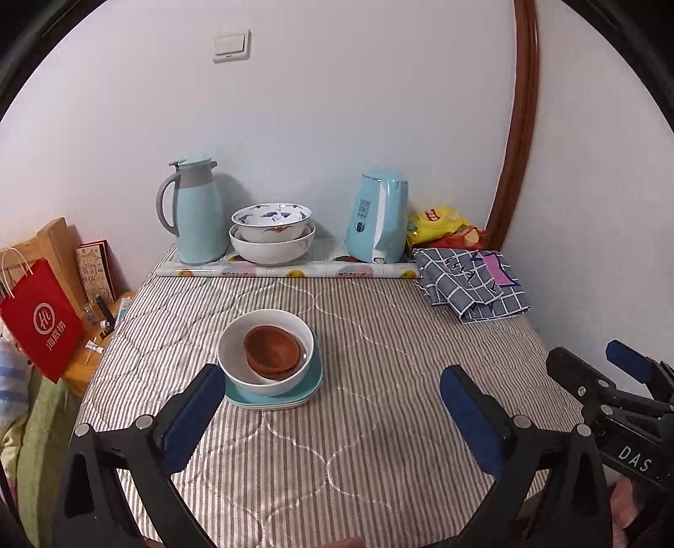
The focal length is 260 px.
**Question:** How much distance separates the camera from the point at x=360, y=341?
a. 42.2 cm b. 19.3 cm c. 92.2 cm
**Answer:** a

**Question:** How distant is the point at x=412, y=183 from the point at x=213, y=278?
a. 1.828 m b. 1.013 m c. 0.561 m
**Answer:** c

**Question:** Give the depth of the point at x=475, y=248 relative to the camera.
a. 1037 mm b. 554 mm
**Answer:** b

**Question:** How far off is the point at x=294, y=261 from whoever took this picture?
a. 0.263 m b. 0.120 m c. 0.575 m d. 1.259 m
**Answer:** c

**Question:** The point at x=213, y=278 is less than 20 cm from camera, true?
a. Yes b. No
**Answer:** b

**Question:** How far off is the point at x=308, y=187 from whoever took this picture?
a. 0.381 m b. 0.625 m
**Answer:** b

